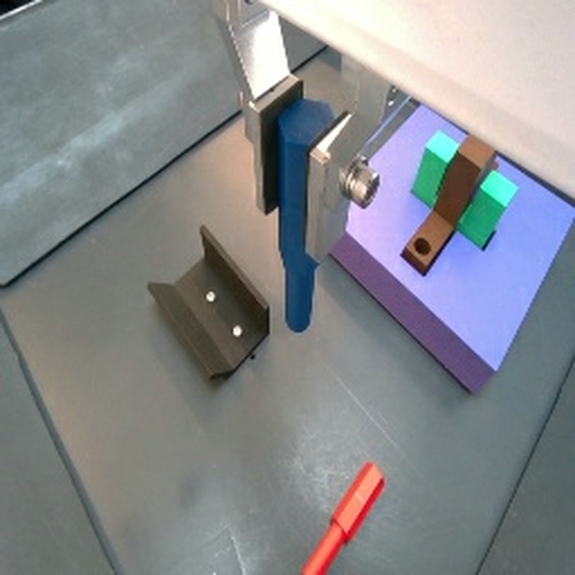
Query: Along the optical axis, what's the offset from the point at x=268, y=37 to the point at x=43, y=126 (centimeters)?
Result: 33.2
Query: Along the optical axis, what's the offset from the point at x=315, y=461 to the point at x=398, y=333 (centimeters)?
Result: 6.2
Query: In this picture, how far from the camera is the point at x=508, y=304 (centimeters)?
Result: 38.1
Query: Tell me how far into the scene the point at x=445, y=304 sits, measured from the camera. Report lengths in centimeters.
Result: 38.0
Query: Depth reading at the point at x=236, y=490 (centimeters)?
Result: 35.0
